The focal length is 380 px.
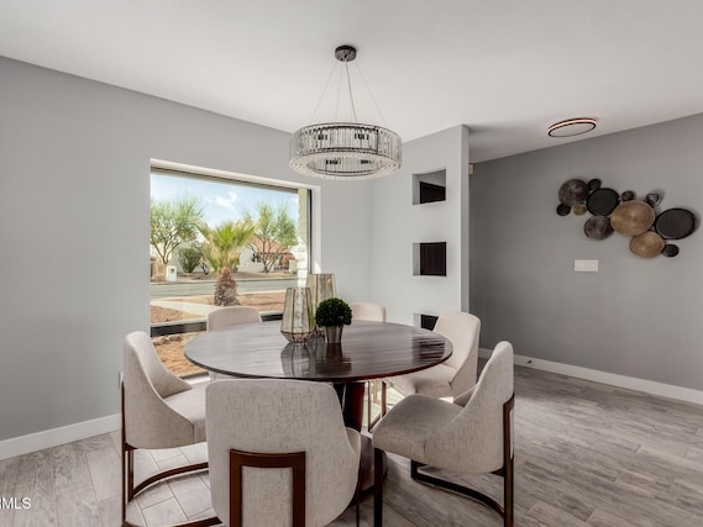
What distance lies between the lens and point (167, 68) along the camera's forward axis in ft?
8.14

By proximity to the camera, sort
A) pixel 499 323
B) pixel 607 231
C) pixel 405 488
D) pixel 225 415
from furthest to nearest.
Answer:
pixel 499 323 > pixel 607 231 > pixel 405 488 > pixel 225 415

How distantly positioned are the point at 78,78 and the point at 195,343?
209 centimetres

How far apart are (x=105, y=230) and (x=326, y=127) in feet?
5.94

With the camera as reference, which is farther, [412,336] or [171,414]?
[412,336]

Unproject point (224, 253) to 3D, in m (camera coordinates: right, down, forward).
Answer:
(-1.20, -0.09, 3.55)

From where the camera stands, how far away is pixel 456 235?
11.9 feet

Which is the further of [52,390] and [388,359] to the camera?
[52,390]

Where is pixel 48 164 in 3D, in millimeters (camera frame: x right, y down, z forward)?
(-1992, -650, 2449)

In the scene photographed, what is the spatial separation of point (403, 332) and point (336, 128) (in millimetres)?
1253

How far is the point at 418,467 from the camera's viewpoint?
2.22 meters

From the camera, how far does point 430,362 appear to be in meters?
1.68

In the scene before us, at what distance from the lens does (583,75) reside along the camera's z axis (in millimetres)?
2648

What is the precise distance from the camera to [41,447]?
2.39 meters

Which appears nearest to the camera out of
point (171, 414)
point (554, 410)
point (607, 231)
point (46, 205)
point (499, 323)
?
point (171, 414)

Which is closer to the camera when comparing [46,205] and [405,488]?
[405,488]

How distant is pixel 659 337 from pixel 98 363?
4708 mm

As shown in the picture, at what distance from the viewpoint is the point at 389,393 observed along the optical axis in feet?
11.6

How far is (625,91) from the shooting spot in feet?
9.57

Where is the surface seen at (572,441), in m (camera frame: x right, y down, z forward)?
(1.50, 1.21, 2.66)

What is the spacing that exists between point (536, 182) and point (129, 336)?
4272 mm

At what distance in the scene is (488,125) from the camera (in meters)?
3.58

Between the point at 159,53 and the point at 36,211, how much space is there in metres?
1.29
